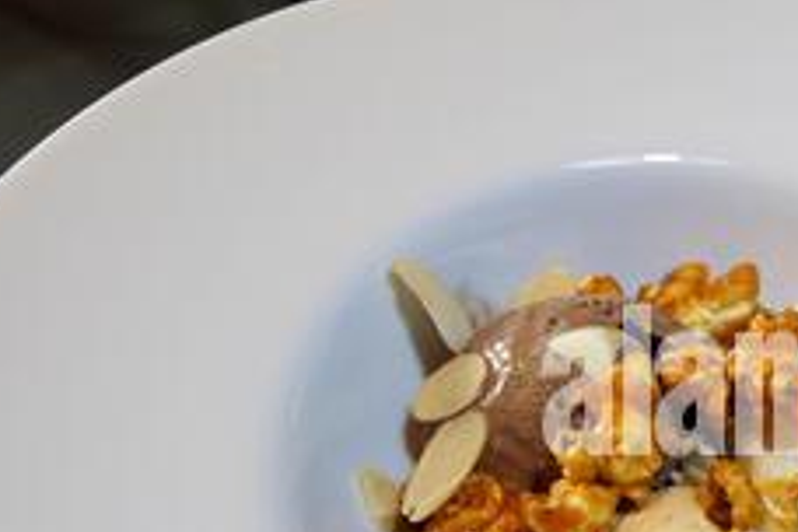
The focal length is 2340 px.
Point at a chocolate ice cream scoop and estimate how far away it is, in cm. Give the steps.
Location: (533, 379)
Edges: (495, 474), (572, 295)
Span in pixels = sqrt((572 - 495)**2 + (474 - 295)**2) = 195 px
True span ~ 3.5 cm
Distance from the camera = focal length * true span / span in pixels = 2340 * 3.5 / 195 = 42.0 cm
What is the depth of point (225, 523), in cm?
38.3
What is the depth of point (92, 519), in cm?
37.4
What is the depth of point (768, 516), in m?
0.40
